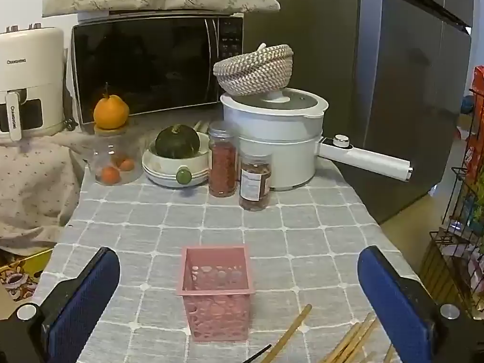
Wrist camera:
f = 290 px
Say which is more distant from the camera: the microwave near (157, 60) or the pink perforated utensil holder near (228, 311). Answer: The microwave is further.
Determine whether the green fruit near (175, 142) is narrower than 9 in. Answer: Yes
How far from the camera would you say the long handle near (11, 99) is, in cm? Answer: Its depth is about 52.5 cm.
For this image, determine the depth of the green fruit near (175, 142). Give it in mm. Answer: 633 mm.
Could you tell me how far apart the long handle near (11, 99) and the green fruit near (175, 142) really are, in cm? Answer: Roughly 42.7 cm.
